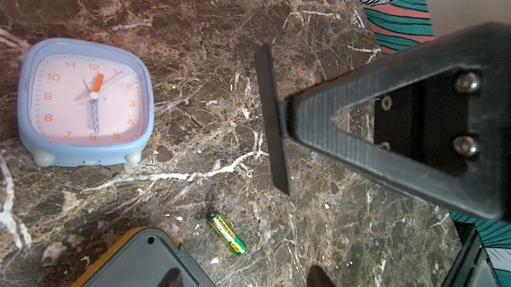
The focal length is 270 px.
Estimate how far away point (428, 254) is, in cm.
47.4
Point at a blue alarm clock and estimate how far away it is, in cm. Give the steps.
Position in the image: (86, 104)
Opposite edges: (85, 41), (85, 165)
Size in pixels = 165 - 41 = 124 px
Actual size ≈ 9.4 cm
Depth = focal length * actual size / size in pixels = 270 * 9.4 / 124 = 20.5 cm
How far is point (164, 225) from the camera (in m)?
0.25
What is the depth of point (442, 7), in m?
0.13
